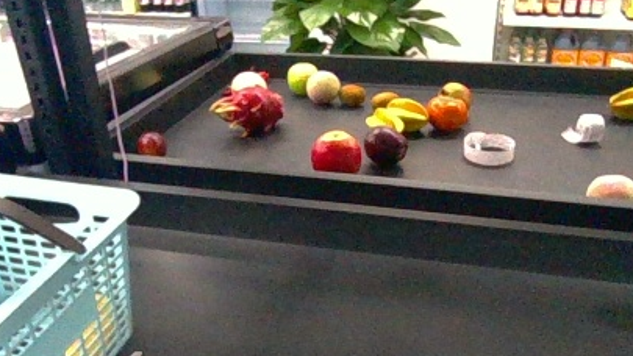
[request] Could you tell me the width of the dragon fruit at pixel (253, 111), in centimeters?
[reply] ~12.1 cm
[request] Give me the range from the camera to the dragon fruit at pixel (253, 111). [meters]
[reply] ~1.312 m
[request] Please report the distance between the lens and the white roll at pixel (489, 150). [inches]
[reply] ~48.3 in
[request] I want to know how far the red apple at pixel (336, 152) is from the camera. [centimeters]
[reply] ~114.4 cm
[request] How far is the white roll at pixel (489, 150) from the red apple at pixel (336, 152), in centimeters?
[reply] ~31.3 cm
